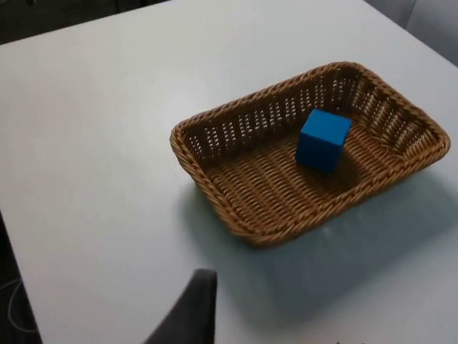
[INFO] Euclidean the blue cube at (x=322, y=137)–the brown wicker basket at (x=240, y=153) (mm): 111
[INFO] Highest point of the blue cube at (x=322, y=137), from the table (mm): 64
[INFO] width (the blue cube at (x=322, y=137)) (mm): 52
